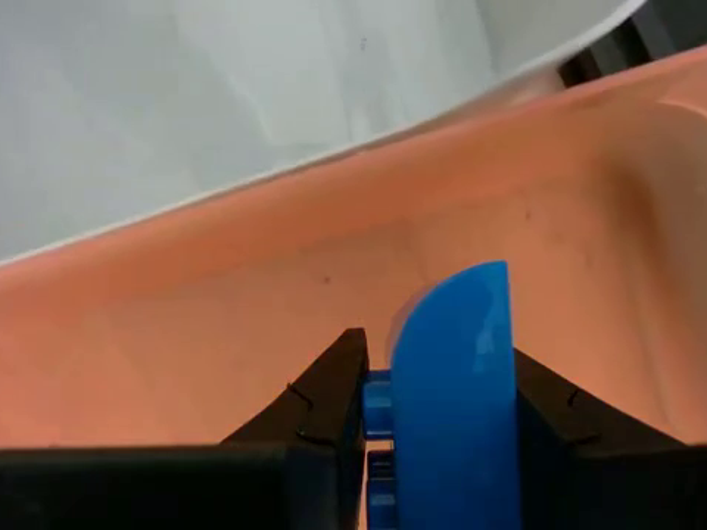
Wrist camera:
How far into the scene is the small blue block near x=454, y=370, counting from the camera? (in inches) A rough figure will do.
3 inches
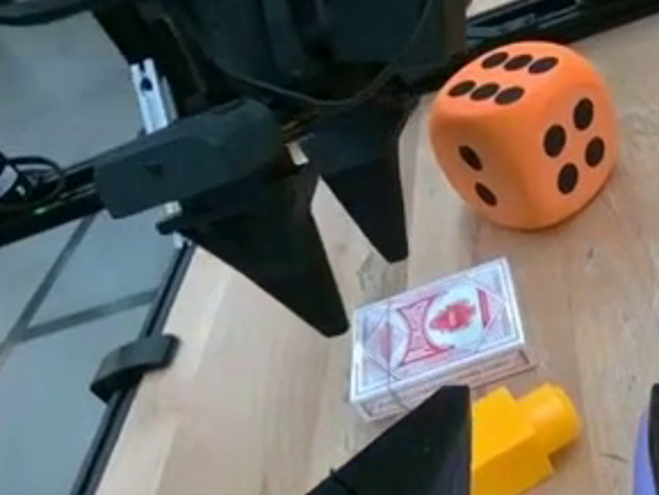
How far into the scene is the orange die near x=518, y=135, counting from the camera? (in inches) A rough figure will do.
15 inches
